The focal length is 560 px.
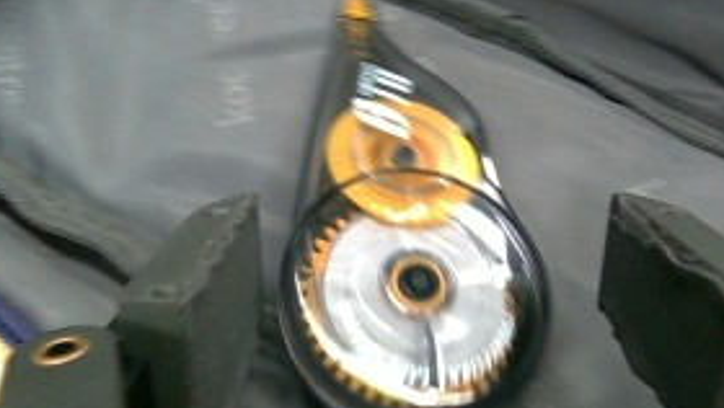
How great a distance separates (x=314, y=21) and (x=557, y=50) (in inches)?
2.42

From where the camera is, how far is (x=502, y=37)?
138 mm

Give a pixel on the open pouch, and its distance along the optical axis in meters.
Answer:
(73, 83), 0.130 meters

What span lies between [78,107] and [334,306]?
0.07 m

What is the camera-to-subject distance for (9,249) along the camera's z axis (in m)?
0.10

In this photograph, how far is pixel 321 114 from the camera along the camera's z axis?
129mm

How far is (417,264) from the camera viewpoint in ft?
0.34

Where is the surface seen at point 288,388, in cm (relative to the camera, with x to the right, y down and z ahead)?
(-1.2, 3.0, 9.1)

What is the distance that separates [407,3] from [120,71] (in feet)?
0.24

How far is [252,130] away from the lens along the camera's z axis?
130mm

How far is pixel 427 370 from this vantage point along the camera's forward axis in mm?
99

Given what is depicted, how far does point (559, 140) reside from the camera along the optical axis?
0.13 m

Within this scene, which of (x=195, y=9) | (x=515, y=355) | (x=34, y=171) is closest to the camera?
(x=515, y=355)

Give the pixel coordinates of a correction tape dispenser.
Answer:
(409, 251)

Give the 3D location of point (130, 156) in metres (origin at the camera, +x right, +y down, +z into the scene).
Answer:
(-0.050, -0.010, 0.124)

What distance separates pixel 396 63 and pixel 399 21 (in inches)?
0.69

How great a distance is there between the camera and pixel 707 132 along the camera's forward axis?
5.11 inches

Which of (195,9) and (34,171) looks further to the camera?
(195,9)
